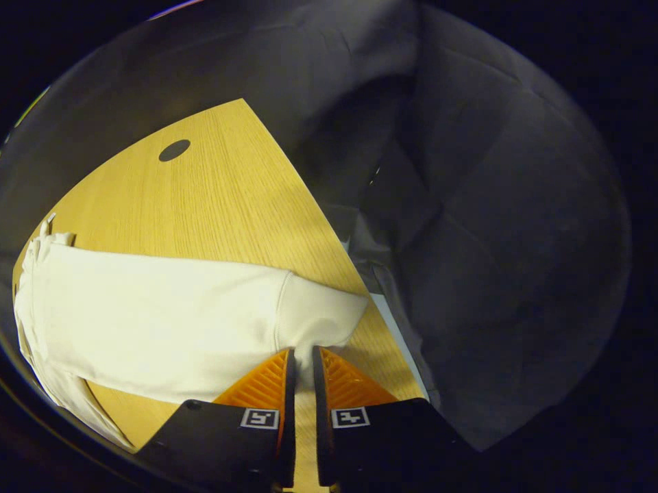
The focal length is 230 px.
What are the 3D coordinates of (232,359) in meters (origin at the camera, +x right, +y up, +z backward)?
(-0.067, -0.092, -0.128)

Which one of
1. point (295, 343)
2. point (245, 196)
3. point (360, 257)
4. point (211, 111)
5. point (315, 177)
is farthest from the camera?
point (360, 257)

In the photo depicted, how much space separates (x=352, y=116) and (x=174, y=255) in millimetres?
473

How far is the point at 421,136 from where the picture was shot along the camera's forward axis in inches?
15.63

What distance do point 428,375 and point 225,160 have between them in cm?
88.3

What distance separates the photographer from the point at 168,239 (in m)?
0.174

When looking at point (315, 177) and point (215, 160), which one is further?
point (315, 177)

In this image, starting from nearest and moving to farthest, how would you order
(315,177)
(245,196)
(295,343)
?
(295,343) < (245,196) < (315,177)

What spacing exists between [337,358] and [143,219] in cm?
25.3

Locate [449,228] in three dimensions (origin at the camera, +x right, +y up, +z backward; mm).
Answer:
(274, 47, -443)

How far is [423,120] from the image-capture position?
0.367 meters

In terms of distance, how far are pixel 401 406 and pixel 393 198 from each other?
608 mm

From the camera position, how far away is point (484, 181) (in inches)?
12.26

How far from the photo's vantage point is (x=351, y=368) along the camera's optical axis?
0.110m

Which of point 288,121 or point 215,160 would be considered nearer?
point 215,160

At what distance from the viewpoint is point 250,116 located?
0.274 meters

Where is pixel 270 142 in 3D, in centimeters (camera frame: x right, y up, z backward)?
(-6.9, 14.8, -23.8)

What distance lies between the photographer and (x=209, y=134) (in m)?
0.251

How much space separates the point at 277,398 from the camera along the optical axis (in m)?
0.077

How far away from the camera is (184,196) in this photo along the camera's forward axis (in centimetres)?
19.8

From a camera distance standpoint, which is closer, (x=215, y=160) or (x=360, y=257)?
(x=215, y=160)

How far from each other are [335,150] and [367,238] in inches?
16.27

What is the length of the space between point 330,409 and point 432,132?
50.3 centimetres
